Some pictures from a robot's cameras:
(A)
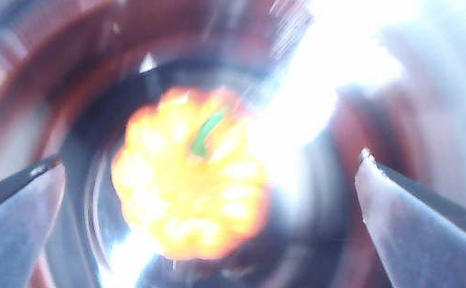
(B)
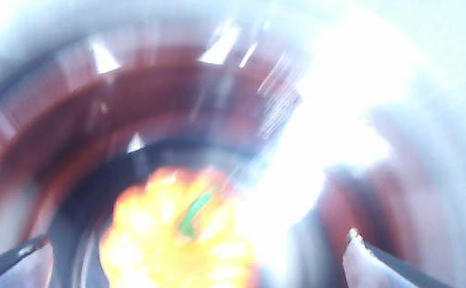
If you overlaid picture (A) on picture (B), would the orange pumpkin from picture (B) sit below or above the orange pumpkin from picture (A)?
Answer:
below
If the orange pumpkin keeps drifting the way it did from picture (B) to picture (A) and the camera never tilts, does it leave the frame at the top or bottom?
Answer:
top
